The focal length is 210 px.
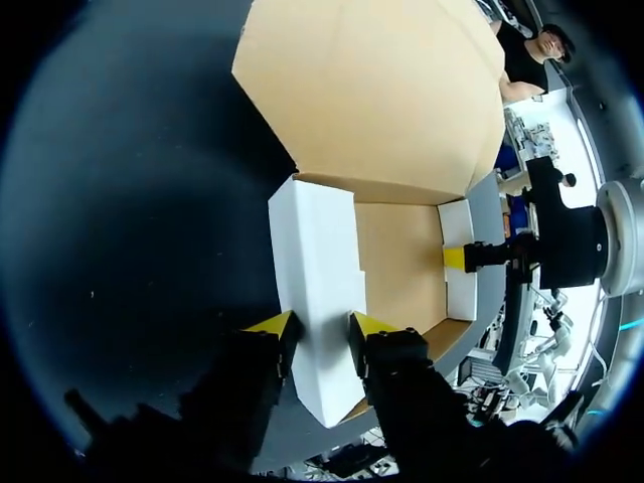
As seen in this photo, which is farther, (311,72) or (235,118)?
(235,118)

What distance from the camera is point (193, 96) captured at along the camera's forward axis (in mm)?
101

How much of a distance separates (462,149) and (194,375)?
255 mm

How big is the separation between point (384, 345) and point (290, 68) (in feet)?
0.380

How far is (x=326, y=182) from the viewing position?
11.2 cm

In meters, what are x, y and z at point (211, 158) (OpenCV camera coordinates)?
(-0.067, -0.046, 0.108)

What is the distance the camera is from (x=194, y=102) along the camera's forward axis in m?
0.101

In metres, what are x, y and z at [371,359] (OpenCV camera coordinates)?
(0.018, 0.046, 0.068)

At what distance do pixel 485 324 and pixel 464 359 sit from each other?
4.531 feet

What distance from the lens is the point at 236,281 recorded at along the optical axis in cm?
11.0

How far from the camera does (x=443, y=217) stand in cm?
20.8

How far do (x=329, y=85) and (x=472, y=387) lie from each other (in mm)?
2330

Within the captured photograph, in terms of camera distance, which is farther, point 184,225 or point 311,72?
point 184,225

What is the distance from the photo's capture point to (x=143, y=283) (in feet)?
0.270

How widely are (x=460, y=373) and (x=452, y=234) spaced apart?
5.611 feet

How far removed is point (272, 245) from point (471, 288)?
0.199 m

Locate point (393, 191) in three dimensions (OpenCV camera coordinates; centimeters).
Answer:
(5.0, -3.2, 14.5)

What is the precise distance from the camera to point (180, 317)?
91 millimetres

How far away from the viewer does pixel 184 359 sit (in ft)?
0.287

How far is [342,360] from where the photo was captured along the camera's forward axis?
0.101m

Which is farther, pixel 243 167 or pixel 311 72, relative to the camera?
pixel 243 167
